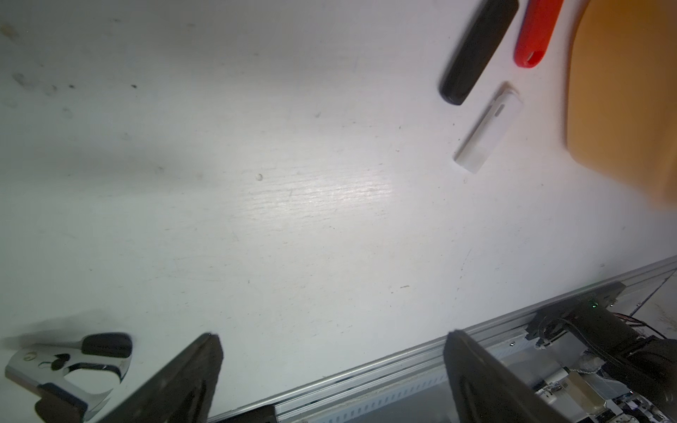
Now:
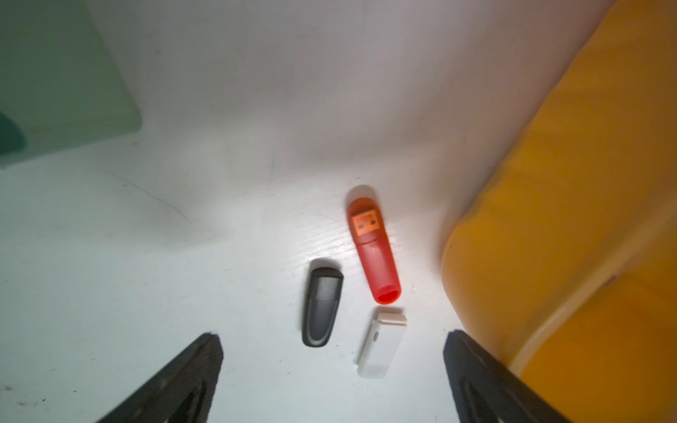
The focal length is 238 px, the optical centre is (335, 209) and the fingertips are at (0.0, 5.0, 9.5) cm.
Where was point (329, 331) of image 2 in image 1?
[470, 88]
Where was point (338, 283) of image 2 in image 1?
[513, 11]
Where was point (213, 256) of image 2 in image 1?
out of view
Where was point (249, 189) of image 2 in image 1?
out of view
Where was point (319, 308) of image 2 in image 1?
[484, 42]
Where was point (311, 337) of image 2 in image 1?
[454, 91]
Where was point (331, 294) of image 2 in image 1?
[503, 24]
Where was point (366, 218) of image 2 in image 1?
out of view
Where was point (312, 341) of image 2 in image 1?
[451, 97]
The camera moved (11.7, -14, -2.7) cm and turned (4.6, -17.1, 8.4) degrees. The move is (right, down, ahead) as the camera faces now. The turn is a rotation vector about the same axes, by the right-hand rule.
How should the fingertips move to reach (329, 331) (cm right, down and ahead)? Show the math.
Match in image 1: (470, 88)
Lens distortion: small
Corrected for the turn = (470, 88) rotated by (-4.6, 17.1, -8.4) degrees = (552, 58)
Disparity in y = 58 − 331 = -273 px
Pixels from centre = 58 − 209 = -151 px
Depth = (focal length × move down − pixels from centre × move ahead) / disparity = (238 × (-14) − (-151) × (-2.7)) / (-273) = (-3332 − 407.7) / (-273) = -3739.7 / (-273) = 13.7 cm
Right of the camera ≈ -0.4 cm
Down from the camera ≈ 6.6 cm
Offset = (right, down, depth) − fingertips = (-0.4, 6.6, 13.7) − (0.0, 5.0, 9.5) = (-0.4, 1.6, 4.2) cm
Between the fingers? no
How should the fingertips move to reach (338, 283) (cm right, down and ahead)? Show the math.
Match in image 1: (513, 11)
Lens distortion: small
Corrected for the turn = (513, 11) rotated by (-4.6, 17.1, -8.4) degrees = (594, -46)
Disparity in y = -46 − 283 = -329 px
Pixels from centre = -46 − 209 = -255 px
Depth = (focal length × move down − pixels from centre × move ahead) / disparity = (238 × (-14) − (-255) × (-2.7)) / (-329) = (-3332 − 688.5) / (-329) = -4020.5 / (-329) = 12.2 cm
Right of the camera ≈ 0.1 cm
Down from the camera ≈ 3.6 cm
Offset = (right, down, depth) − fingertips = (0.1, 3.6, 12.2) − (0.0, 5.0, 9.5) = (0.1, -1.4, 2.7) cm
Between the fingers? no
